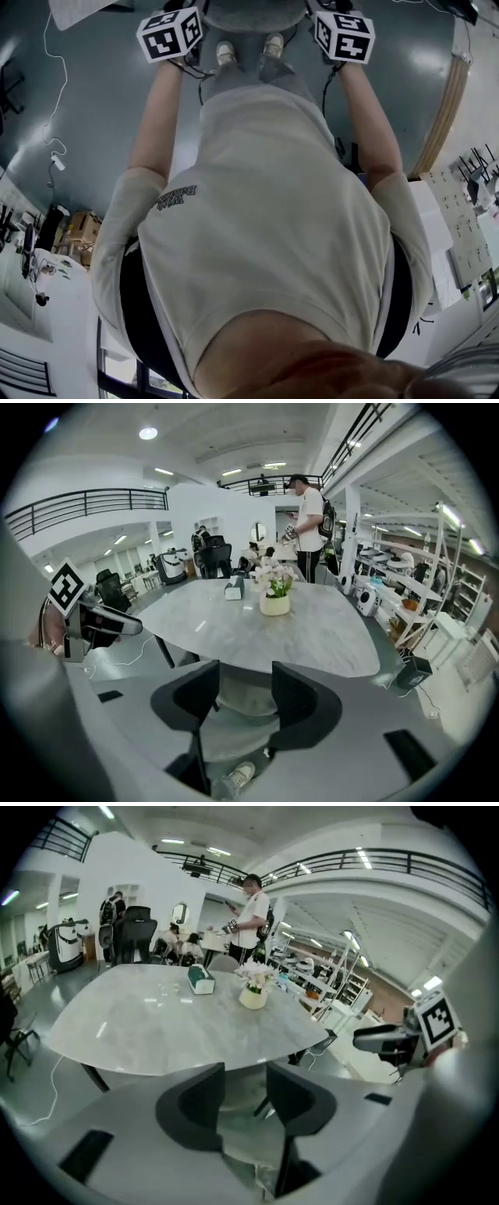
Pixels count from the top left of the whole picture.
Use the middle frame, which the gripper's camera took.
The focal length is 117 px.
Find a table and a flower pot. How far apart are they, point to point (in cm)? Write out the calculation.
Table: pixel (256, 632), depth ≈ 39.6 cm
Flower pot: pixel (275, 604), depth ≈ 43.7 cm
Gap across the image ≈ 12.2 cm
Depth gap = 43.7 - 39.6 = 4.1 cm
Total distance = sqrt(gap across the image^2 + depth gap^2) = sqrt(12.2^2 + 4.1^2) = 12.9 cm
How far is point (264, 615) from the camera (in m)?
0.477
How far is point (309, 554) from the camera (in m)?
1.124
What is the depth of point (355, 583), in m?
1.793
